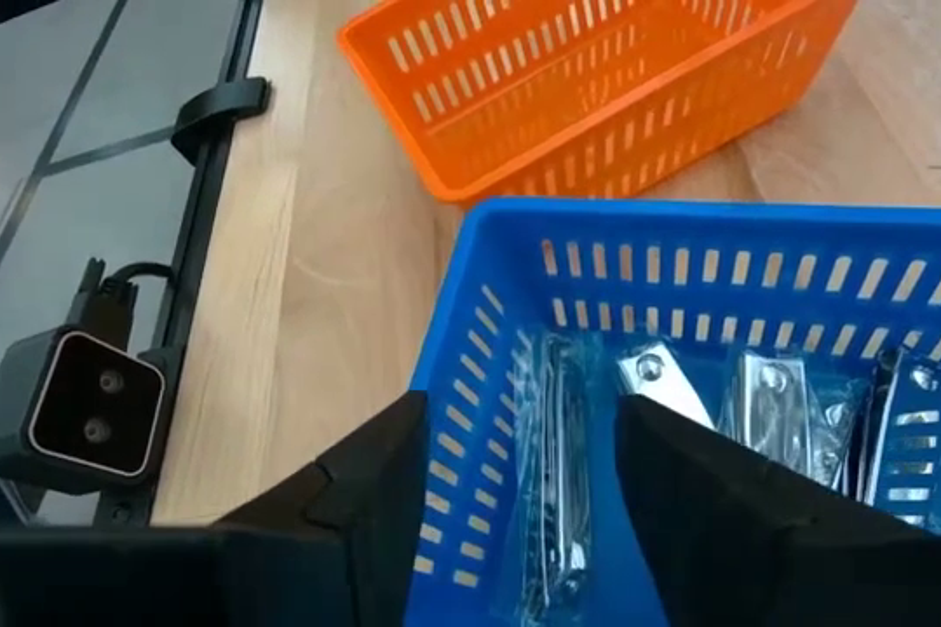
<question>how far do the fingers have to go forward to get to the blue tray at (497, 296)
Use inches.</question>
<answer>2.1 inches</answer>
